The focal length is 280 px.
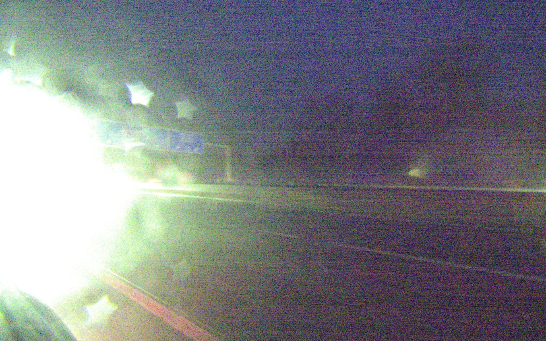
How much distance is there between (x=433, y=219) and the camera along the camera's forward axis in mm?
8613

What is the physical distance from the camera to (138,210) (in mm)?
11524

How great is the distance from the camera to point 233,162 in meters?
79.5

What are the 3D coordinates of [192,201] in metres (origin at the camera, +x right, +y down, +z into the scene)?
(-4.08, 1.63, 15.06)

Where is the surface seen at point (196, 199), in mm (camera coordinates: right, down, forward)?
(-4113, 1652, 16149)

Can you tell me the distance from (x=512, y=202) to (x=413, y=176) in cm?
3560

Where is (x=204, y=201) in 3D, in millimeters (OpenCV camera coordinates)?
(-3417, 1638, 15172)

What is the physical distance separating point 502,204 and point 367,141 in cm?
4994

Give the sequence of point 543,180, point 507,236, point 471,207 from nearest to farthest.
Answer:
point 507,236 → point 471,207 → point 543,180

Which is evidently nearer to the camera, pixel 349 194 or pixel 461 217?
pixel 461 217

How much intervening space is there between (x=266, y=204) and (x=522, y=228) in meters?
8.85

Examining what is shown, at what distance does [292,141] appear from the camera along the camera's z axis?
75639 mm

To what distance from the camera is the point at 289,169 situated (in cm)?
5772

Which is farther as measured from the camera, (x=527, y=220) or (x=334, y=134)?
(x=334, y=134)

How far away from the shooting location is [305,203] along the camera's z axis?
1194cm

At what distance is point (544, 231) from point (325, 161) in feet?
141

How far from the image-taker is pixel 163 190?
19889 millimetres

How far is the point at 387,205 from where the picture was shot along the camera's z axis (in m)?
9.84

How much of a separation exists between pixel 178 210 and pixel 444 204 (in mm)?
9284

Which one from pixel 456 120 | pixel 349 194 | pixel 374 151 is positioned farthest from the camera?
pixel 374 151

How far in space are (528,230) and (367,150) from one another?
167ft

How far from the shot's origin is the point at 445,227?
23.9 ft
